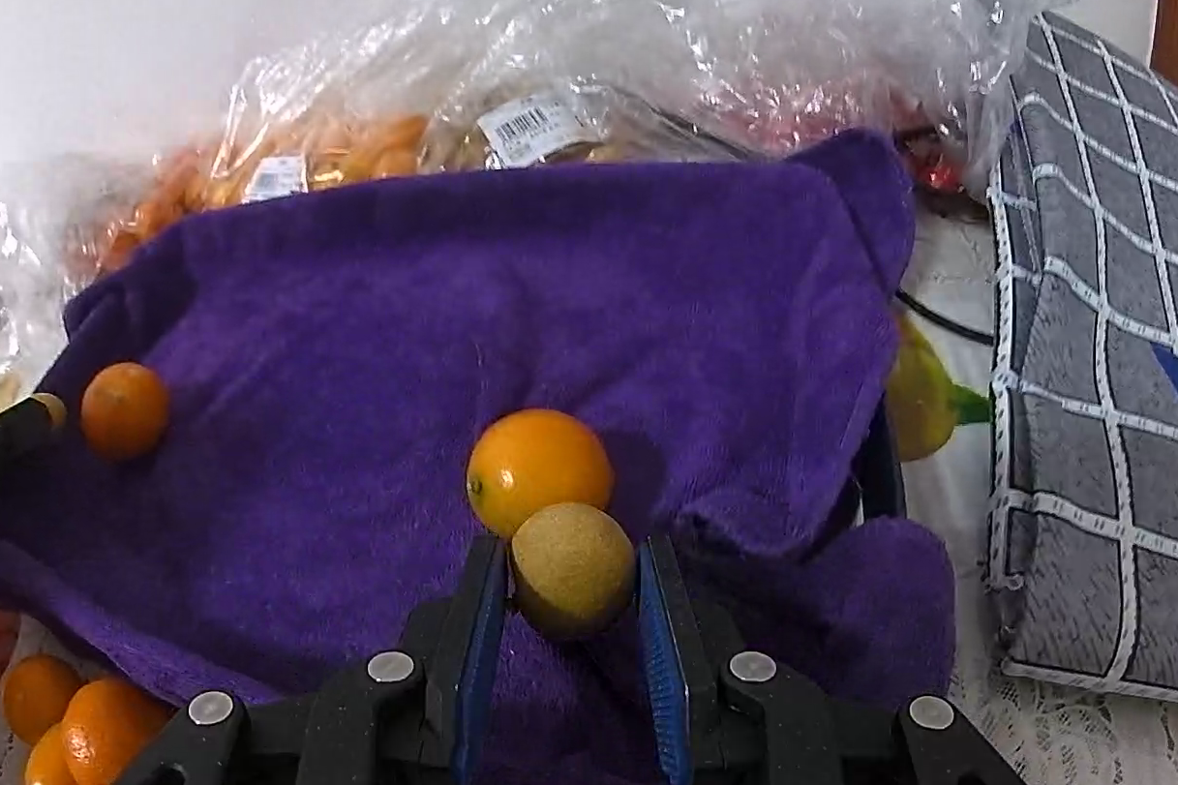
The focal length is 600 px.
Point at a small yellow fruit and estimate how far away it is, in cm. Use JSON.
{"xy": [572, 558], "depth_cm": 11.0}
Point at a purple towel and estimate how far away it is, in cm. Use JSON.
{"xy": [336, 344], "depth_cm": 22.1}
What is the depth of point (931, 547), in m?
0.099
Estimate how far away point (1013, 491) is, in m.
0.118
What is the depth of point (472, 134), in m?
0.264
